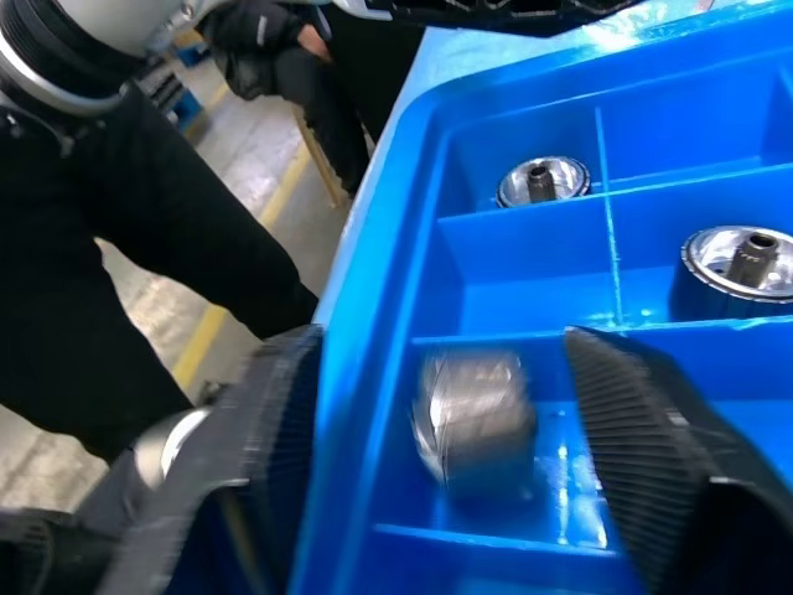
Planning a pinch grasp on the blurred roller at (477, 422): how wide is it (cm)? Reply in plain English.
Side to side, the width of the blurred roller at (477, 422) is about 2.8 centimetres.

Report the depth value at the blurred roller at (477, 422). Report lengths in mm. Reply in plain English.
The range from the camera to the blurred roller at (477, 422) is 109 millimetres.

